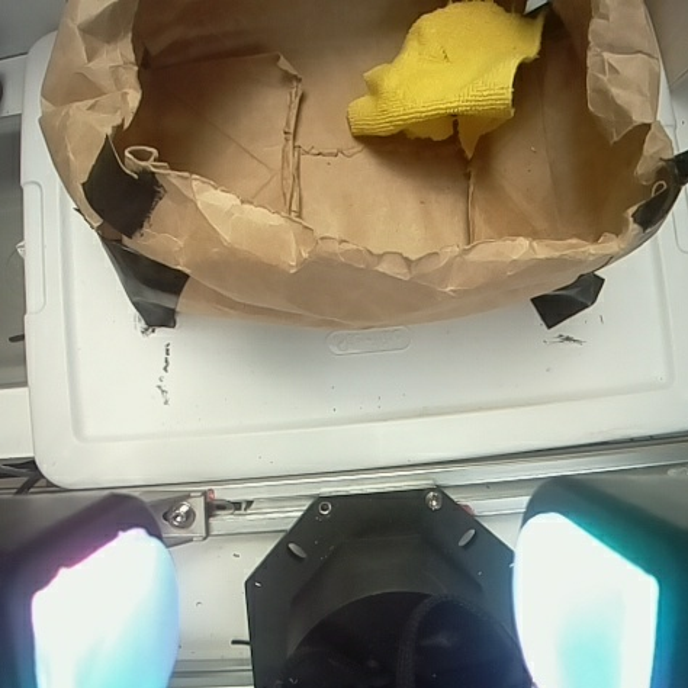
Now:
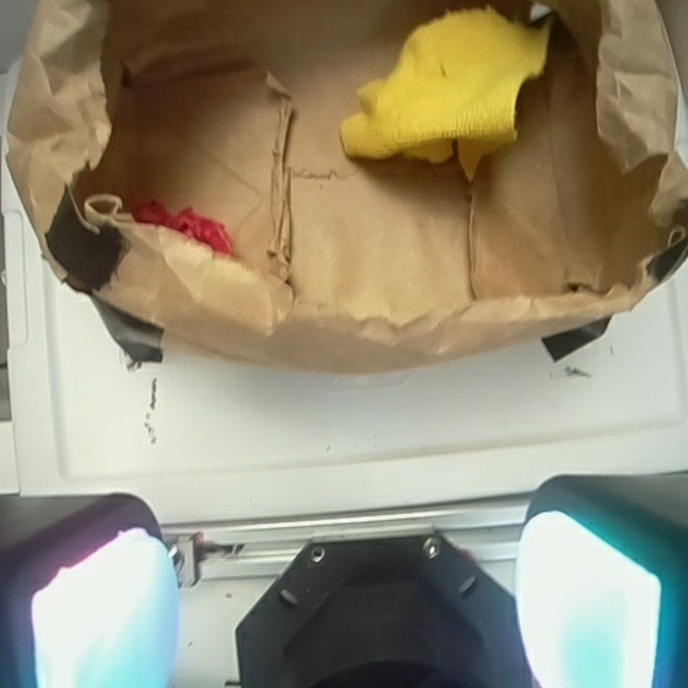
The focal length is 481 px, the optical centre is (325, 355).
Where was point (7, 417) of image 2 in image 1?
[23, 381]
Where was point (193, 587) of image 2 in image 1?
[203, 542]
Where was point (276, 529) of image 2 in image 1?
[285, 485]
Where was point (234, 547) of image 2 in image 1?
[243, 504]
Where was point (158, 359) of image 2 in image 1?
[172, 324]
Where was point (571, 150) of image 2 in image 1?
[563, 132]
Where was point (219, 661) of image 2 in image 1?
[227, 619]
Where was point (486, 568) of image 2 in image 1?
[485, 522]
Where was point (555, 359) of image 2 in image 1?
[548, 326]
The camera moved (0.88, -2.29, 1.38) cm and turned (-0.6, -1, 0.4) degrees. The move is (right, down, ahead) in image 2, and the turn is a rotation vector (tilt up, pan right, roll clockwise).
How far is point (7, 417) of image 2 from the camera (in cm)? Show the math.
Same point in image 1: (23, 381)
Lens distortion: too large to triangulate
Estimated depth ~ 28.6 cm
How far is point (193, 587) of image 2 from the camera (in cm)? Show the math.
Same point in image 1: (203, 542)
Lens distortion: small
With the camera's turn undone = (203, 542) rotated by (0.6, 1, -0.4) degrees = (214, 536)
Disparity in y = 536 - 587 = -51 px
Pixels from centre = 536 - 355 = 181 px
Depth = (focal length * move down - pixels from centre * move ahead) / disparity = (481 * (-2.29) - 181 * 1.38) / (-51) = (-1101.49 - 249.78) / (-51) = -1351.27 / (-51) = 26.5 cm
